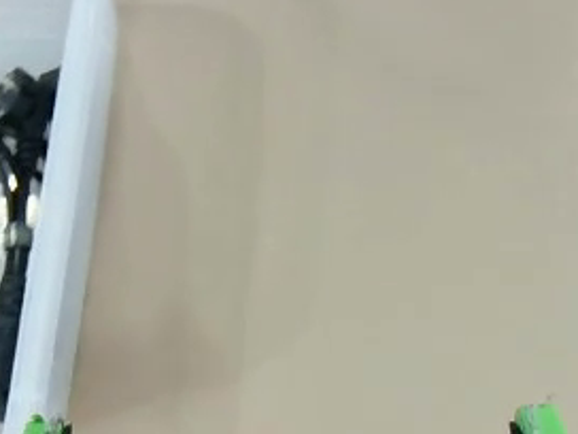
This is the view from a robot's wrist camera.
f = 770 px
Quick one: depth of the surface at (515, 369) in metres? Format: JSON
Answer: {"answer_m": 0.44}
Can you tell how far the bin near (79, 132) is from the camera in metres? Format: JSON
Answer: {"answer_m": 0.39}
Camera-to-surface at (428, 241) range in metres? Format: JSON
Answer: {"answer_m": 0.46}
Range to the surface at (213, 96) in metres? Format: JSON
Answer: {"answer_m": 0.49}
